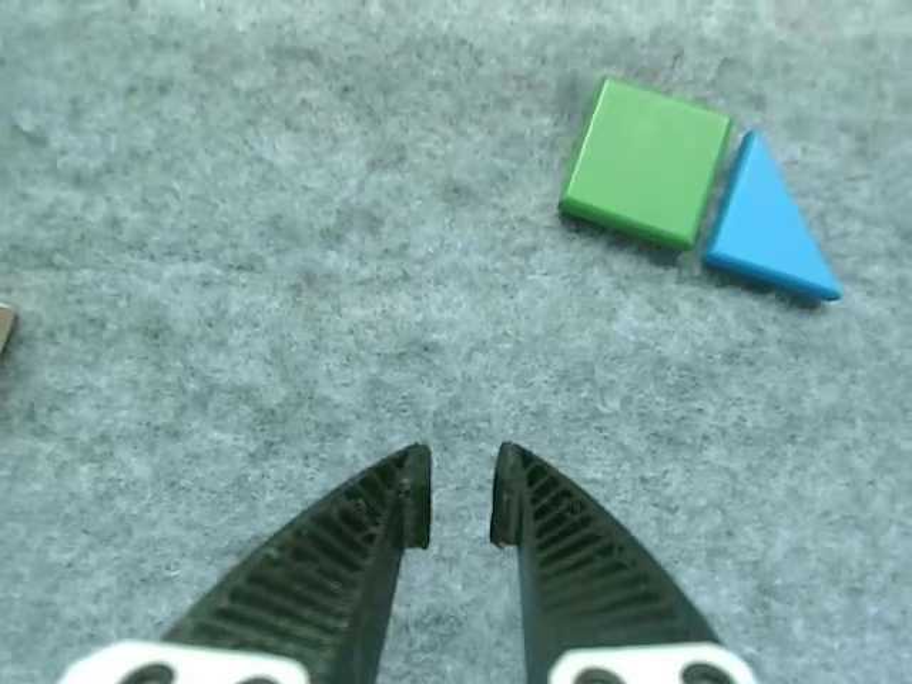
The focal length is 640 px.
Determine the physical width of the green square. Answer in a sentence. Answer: It's about 3.5 cm across.
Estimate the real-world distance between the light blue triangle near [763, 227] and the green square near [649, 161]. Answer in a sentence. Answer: The distance is about 3.4 cm.
